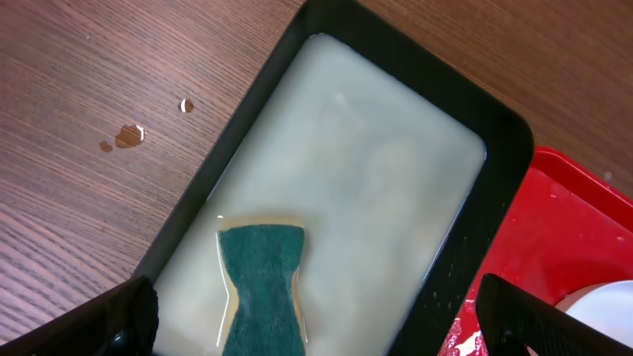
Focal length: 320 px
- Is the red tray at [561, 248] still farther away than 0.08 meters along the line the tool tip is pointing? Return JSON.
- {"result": true}
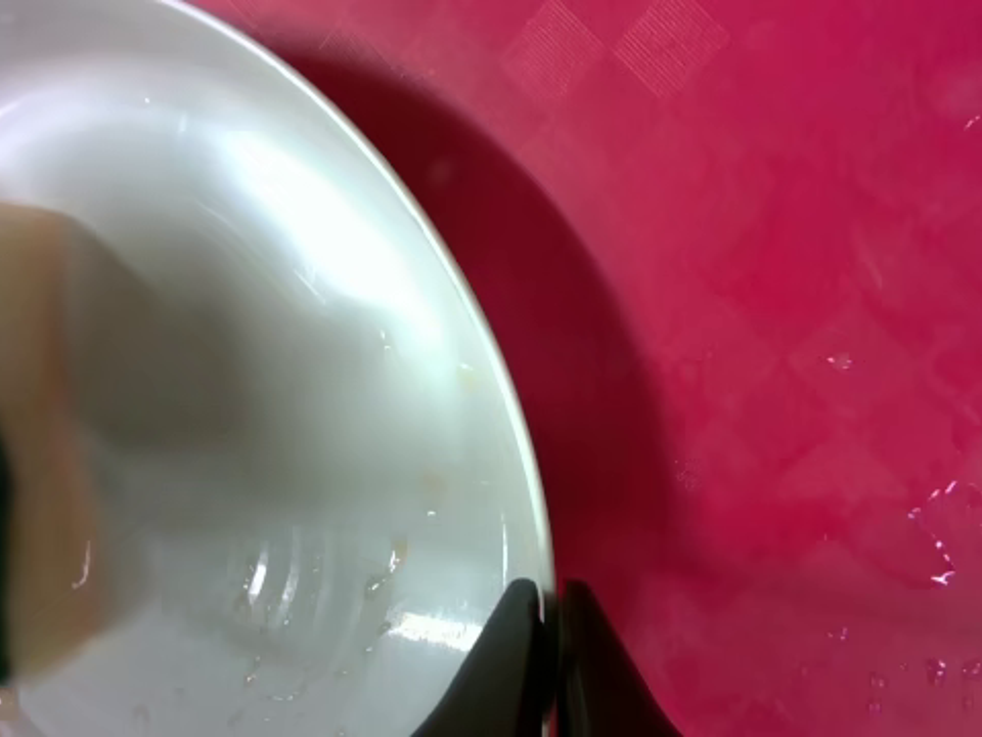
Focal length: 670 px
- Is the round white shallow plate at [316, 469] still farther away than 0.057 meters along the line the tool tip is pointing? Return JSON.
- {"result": false}
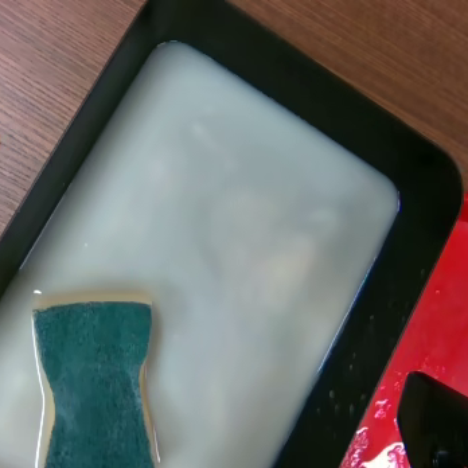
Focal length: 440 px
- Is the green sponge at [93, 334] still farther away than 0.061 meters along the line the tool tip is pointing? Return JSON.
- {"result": true}
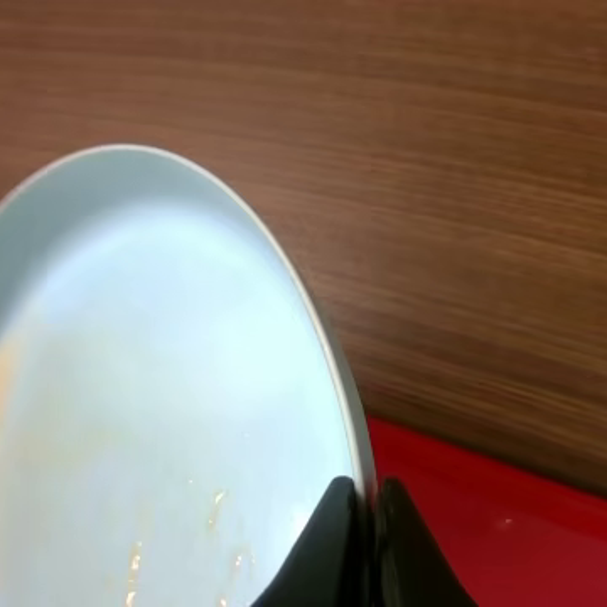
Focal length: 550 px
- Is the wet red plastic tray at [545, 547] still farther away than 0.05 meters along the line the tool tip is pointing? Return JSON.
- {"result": true}
